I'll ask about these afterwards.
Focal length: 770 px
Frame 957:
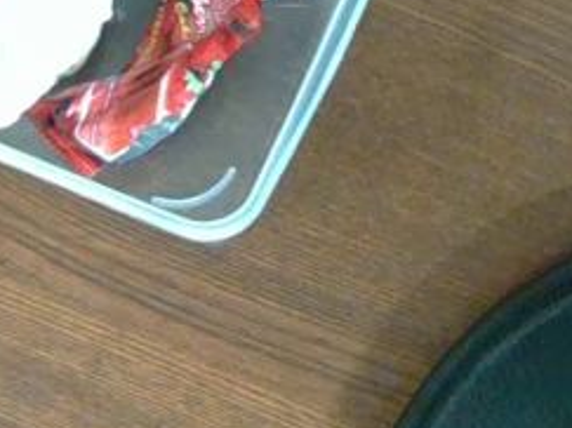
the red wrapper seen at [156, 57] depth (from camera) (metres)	0.306
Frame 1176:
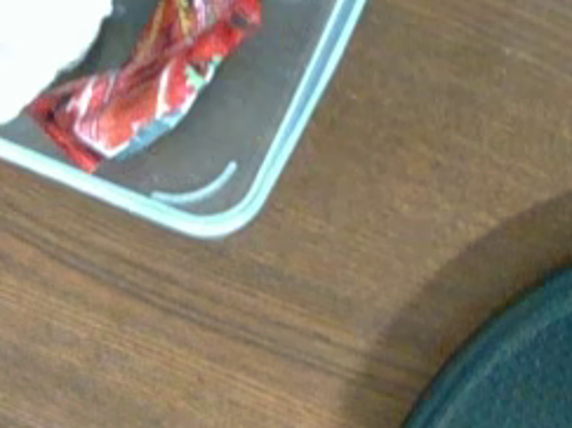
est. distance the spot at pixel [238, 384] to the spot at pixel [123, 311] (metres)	0.057
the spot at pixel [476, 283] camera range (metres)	0.329
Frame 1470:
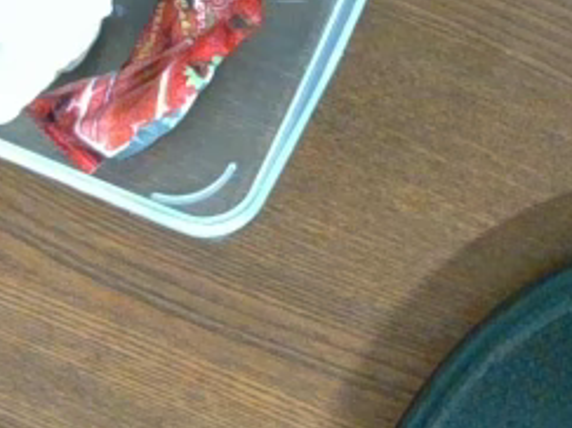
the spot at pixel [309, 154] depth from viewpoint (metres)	0.335
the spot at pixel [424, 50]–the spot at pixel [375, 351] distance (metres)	0.137
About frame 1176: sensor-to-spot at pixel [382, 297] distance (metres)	0.325
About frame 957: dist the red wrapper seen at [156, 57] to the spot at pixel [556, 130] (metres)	0.180
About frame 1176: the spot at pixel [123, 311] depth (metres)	0.318
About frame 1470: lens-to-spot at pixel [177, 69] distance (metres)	0.297
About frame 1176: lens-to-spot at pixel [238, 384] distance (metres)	0.315
